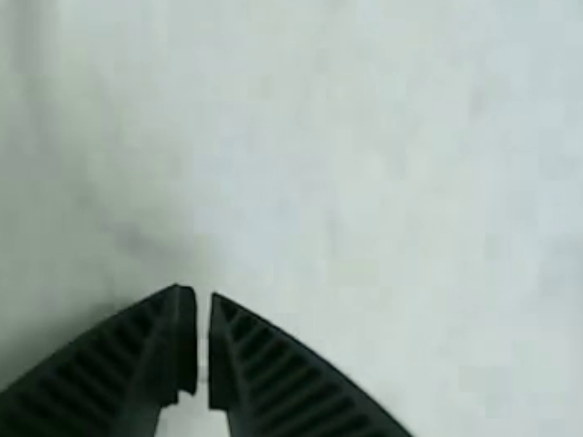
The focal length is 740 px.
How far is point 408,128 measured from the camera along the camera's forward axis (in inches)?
5.52

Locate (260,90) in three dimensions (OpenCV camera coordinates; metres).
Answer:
(-0.005, -0.023, 0.133)

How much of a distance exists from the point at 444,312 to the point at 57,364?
72 millimetres

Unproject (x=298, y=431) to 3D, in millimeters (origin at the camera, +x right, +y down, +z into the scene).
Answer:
(1, 27, 96)

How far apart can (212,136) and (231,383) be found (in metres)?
0.045

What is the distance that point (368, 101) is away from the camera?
0.138m

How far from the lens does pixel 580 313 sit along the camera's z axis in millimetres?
149

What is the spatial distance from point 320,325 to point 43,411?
0.055 meters

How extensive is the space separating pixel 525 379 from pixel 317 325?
0.042m

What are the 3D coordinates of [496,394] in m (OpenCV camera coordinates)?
(0.038, 0.033, 0.144)

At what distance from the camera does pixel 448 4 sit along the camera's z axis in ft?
0.467

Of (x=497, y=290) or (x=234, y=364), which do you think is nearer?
(x=234, y=364)

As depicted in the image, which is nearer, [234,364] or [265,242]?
[234,364]

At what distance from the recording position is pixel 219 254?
0.429 feet

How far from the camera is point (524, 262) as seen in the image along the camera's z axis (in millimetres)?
146

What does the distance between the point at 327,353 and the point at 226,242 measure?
0.027m

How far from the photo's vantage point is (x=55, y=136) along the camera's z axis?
124mm

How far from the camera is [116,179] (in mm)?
126

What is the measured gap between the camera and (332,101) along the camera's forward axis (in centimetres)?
13.6
